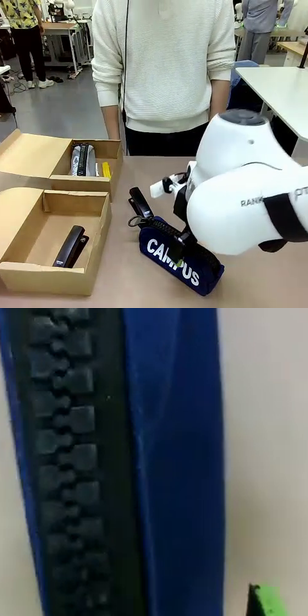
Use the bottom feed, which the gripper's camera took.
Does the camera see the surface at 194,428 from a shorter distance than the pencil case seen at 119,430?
No.
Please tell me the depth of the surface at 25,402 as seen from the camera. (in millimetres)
Approximately 91 mm.
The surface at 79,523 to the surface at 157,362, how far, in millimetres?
Approximately 39 mm.
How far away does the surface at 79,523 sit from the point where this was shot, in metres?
Approximately 0.095 m.
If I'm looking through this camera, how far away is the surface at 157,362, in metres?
Approximately 0.095 m.
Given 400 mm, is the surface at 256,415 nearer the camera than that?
Yes.
